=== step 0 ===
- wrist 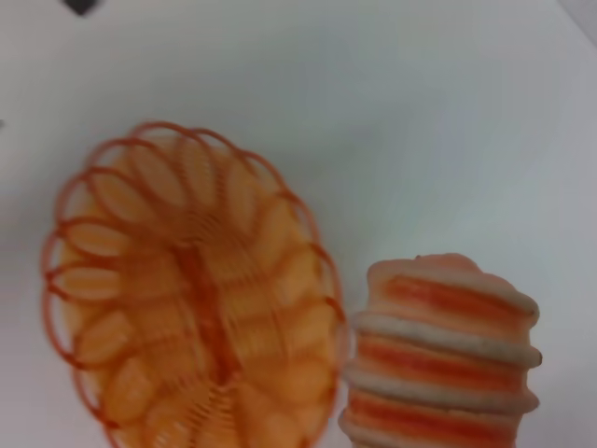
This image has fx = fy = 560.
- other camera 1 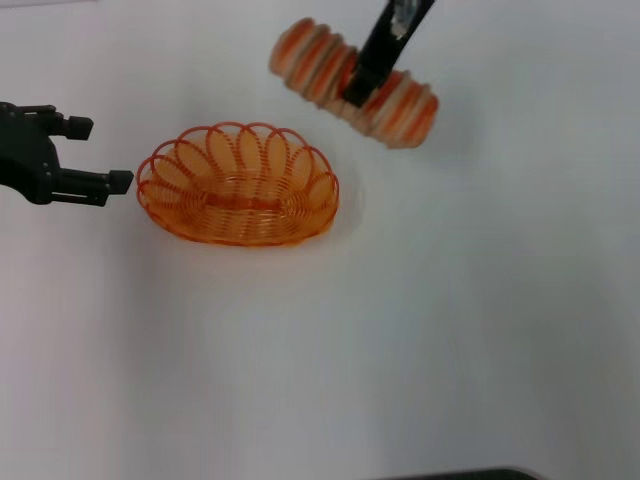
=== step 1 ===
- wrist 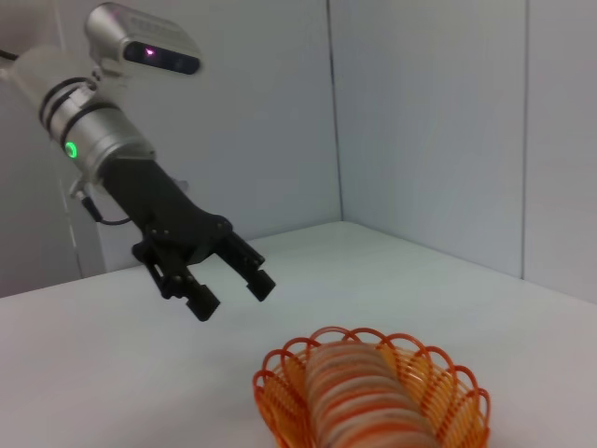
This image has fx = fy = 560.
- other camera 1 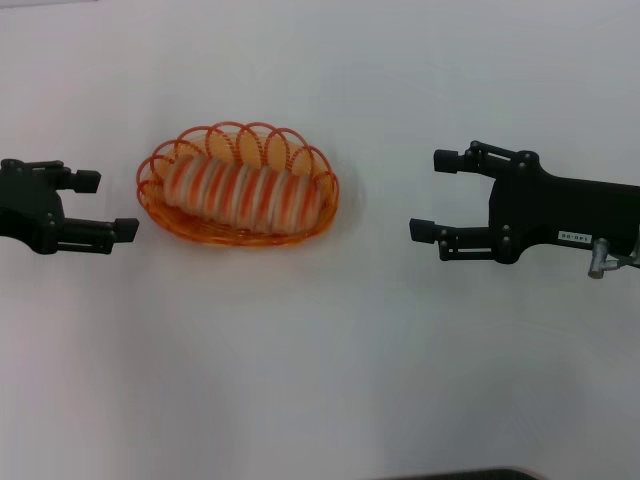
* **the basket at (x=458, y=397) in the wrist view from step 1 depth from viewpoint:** 0.346 m
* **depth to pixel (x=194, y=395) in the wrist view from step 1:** 0.433 m
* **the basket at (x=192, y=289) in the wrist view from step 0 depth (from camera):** 0.290 m
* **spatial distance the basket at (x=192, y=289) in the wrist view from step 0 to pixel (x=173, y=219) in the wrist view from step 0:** 0.039 m
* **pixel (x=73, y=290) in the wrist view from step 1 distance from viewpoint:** 0.713 m
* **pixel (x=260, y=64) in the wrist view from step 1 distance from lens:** 0.839 m
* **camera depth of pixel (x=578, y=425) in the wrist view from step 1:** 0.351 m
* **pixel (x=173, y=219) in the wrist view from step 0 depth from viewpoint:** 0.298 m
